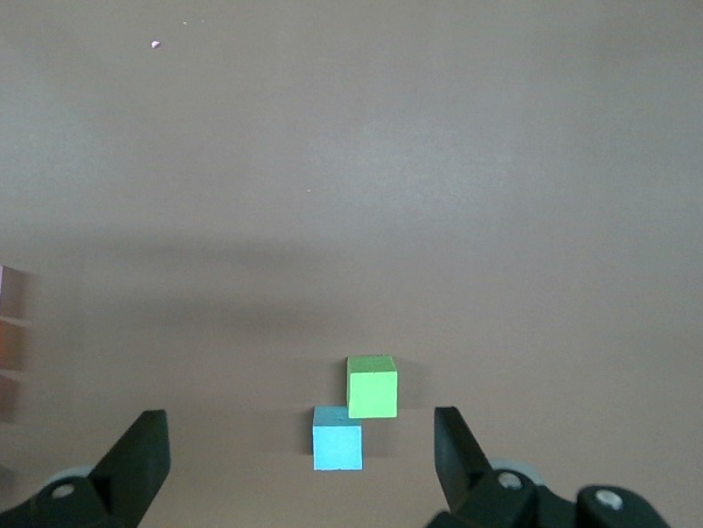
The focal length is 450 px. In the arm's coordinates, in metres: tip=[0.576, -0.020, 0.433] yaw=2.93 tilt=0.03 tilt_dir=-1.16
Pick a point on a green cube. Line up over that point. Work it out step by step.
Green cube: at (371, 375)
Spot straight below the gripper: (326, 264)
Offset right in the picture: about 0.055 m
Offset up in the picture: about -0.131 m
Picture right, in the arm's axes = (cos(yaw), sin(yaw)) = (cos(2.93), sin(2.93)) = (-0.978, 0.210)
Picture up, in the arm's axes = (-sin(yaw), cos(yaw)) = (-0.210, -0.978)
Move = offset right * picture right + offset up * picture up = 0.055 * (-0.978, 0.210) + (-0.131) * (-0.210, -0.978) = (-0.026, 0.140) m
Target = tip + move = (0.576, -0.020) + (-0.026, 0.140) = (0.550, 0.120) m
Length of the move = sqrt((-0.026)^2 + 0.140^2) = 0.142 m
Lined up before the move (within 0.02 m)? 0.142 >= 0.02, so no
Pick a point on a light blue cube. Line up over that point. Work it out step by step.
Light blue cube: at (338, 433)
Spot straight below the gripper: (326, 264)
Offset right in the picture: about 0.012 m
Offset up in the picture: about -0.208 m
Picture right, in the arm's axes = (cos(yaw), sin(yaw)) = (cos(2.93), sin(2.93)) = (-0.978, 0.210)
Picture up, in the arm's axes = (-sin(yaw), cos(yaw)) = (-0.210, -0.978)
Move = offset right * picture right + offset up * picture up = 0.012 * (-0.978, 0.210) + (-0.208) * (-0.210, -0.978) = (0.032, 0.206) m
Target = tip + move = (0.576, -0.020) + (0.032, 0.206) = (0.608, 0.186) m
Length of the move = sqrt(0.032^2 + 0.206^2) = 0.208 m
Lined up before the move (within 0.02 m)? 0.208 >= 0.02, so no
